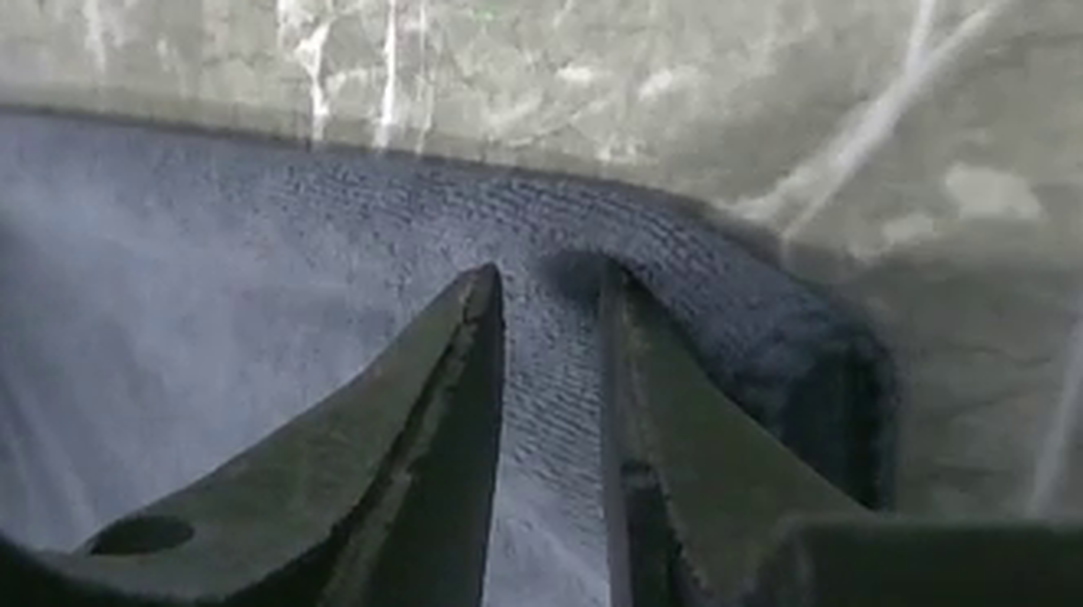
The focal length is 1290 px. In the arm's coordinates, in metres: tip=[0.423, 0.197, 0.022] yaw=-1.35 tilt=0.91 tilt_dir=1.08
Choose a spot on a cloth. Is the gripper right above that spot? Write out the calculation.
Cloth: at (151, 292)
Where the gripper would land: (585, 290)
Error right in the image ~ -0.119 m
Error up in the image ~ -0.041 m
Image right, in the arm's axes = (cos(yaw), sin(yaw)) = (cos(-1.35), sin(-1.35)) = (0.219, -0.976)
Image up, in the arm's axes = (-sin(yaw), cos(yaw)) = (0.976, 0.219)
Move = error right * image right + error up * image up = -0.119 * (0.219, -0.976) + (-0.041) * (0.976, 0.219) = (-0.066, 0.107) m
Target = tip + move = (0.423, 0.197) + (-0.066, 0.107) = (0.357, 0.304) m
Distance to move = sqrt((-0.066)**2 + 0.107**2) = 0.126 m
Lined up (within 0.02 m)? 0.126 >= 0.02, so no
